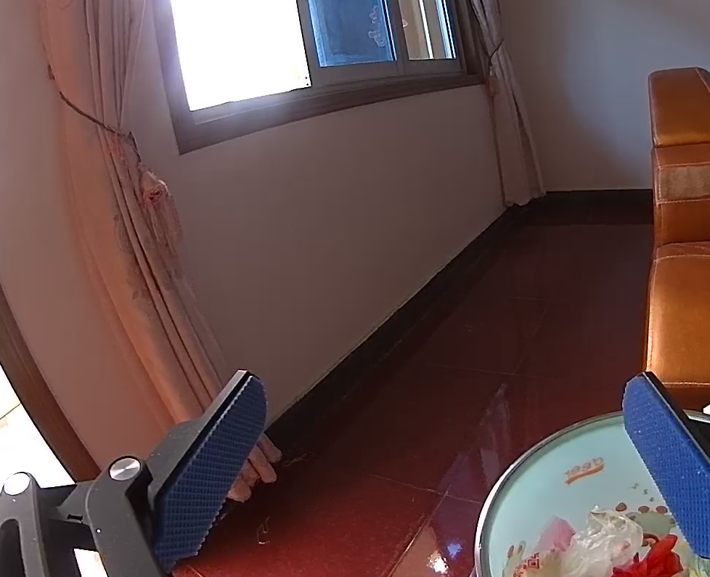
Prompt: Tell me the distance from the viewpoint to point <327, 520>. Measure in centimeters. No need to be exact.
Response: 99 centimeters

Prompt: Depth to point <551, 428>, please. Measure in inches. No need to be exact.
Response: 43 inches

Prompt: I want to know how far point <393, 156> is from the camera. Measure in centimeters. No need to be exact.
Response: 162 centimeters

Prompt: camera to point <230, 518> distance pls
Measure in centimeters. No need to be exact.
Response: 104 centimeters

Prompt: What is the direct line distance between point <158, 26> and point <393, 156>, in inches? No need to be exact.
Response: 40 inches

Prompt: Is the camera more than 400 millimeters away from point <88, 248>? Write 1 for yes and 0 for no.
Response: 1

